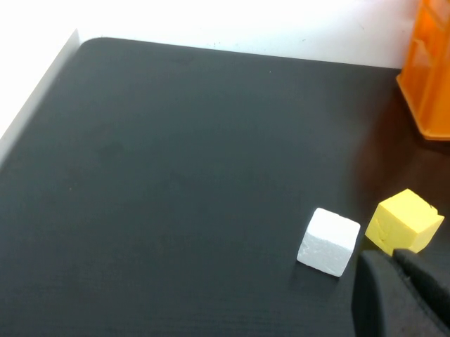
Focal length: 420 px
- the white cube depth estimate: 319 mm
- required jaw opening for the white cube: 37 mm
